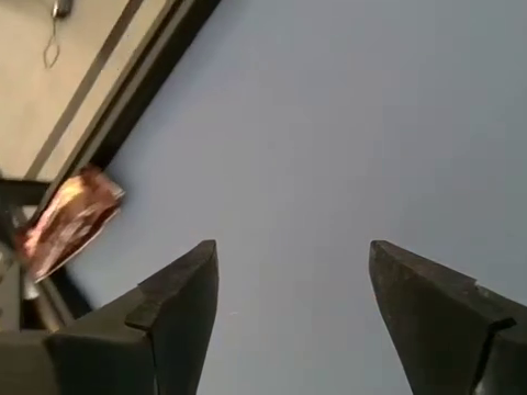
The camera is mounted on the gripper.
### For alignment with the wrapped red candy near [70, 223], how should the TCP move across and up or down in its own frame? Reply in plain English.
Shift 13.9 centimetres left and 4.0 centimetres down.

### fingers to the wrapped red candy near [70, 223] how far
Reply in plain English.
18.9 centimetres, roughly.

